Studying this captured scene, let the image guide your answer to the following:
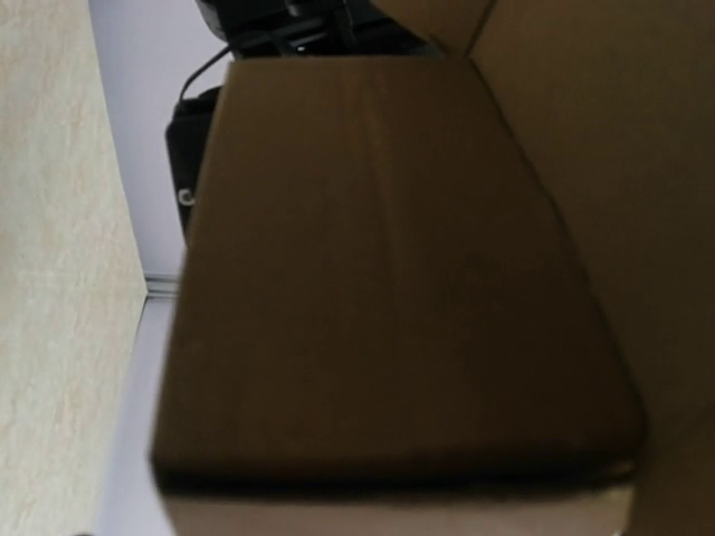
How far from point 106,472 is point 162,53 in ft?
1.85

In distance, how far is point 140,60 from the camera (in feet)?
2.15

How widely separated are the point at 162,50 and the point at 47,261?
0.29 meters

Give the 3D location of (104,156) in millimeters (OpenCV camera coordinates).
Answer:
(-310, -140, 674)

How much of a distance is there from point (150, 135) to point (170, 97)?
0.07 meters

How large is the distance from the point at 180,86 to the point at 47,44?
0.22 metres

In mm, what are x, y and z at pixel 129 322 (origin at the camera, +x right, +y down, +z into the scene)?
(-335, 81, 823)

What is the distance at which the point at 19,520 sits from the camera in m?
0.46

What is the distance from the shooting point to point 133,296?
33.21 inches

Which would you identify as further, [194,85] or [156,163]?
[156,163]

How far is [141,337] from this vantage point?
2.967 ft

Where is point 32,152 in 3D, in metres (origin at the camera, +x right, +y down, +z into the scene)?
(-0.295, -0.108, 0.481)

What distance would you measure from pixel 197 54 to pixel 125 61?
9.0cm

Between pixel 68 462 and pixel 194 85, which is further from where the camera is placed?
pixel 194 85

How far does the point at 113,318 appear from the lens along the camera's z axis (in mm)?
749

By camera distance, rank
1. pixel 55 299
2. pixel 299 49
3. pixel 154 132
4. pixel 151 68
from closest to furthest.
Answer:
pixel 299 49, pixel 55 299, pixel 151 68, pixel 154 132

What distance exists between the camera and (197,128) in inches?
7.42

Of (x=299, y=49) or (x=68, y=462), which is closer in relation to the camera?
(x=299, y=49)

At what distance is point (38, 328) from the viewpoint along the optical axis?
1.682ft

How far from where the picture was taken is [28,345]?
492 millimetres

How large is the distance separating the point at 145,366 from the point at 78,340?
256mm

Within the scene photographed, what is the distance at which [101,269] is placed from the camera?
694 millimetres

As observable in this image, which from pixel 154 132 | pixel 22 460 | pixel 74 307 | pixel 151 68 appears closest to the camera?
pixel 22 460
